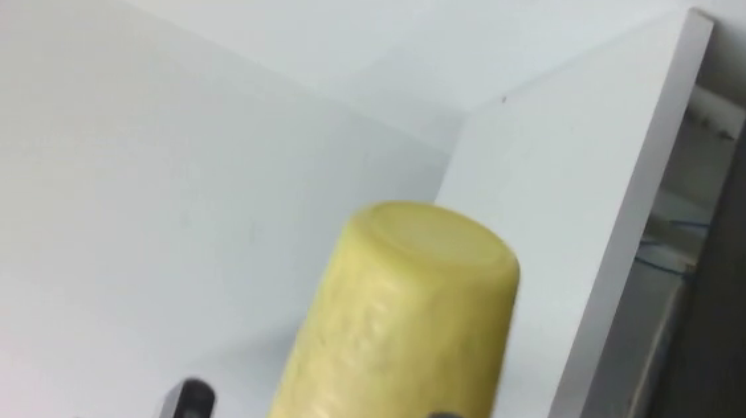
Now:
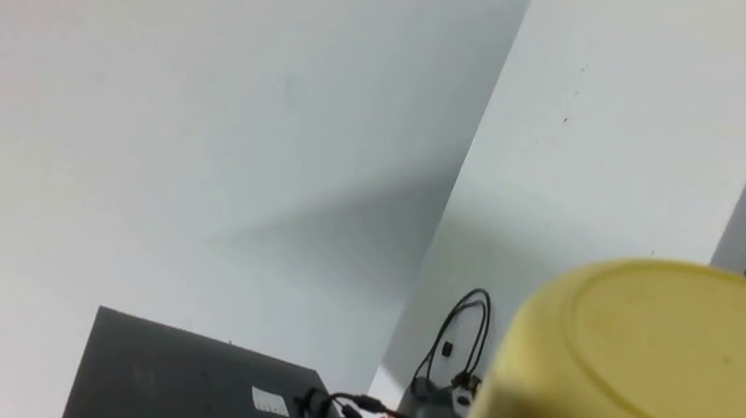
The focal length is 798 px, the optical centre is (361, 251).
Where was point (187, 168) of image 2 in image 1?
[157, 302]
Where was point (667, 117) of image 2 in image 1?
[542, 237]
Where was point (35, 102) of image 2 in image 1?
[27, 246]
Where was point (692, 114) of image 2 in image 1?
[558, 233]
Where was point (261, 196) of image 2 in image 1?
[222, 327]
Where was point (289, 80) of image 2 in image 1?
[247, 226]
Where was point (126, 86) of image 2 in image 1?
[107, 232]
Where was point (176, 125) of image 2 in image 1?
[149, 264]
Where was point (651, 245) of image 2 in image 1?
[534, 335]
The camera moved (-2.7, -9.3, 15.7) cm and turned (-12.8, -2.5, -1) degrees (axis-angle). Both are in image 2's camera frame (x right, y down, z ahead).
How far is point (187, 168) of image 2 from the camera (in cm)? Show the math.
In image 1: (157, 302)
Lens distortion: small
Corrected for the turn = (157, 302) rotated by (12.8, 2.5, 1) degrees = (192, 120)
Disparity in y = 120 − 168 = -48 px
Pixels from centre = 120 − 251 = -131 px
Depth = (focal length × move down − pixels from centre × move ahead) / disparity = (798 × (-9.3) − (-131) × 15.7) / (-48) = (-7421.4 − (-2056.7)) / (-48) = -5364.7 / (-48) = 111.8 cm
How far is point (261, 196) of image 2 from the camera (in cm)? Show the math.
In image 1: (222, 327)
Lens distortion: small
Corrected for the turn = (222, 327) rotated by (12.8, 2.5, 1) degrees = (258, 146)
Disparity in y = 146 − 196 = -50 px
Pixels from centre = 146 − 251 = -105 px
Depth = (focal length × move down − pixels from centre × move ahead) / disparity = (798 × (-9.3) − (-105) × 15.7) / (-50) = (-7421.4 − (-1648.5)) / (-50) = -5772.9 / (-50) = 115.5 cm
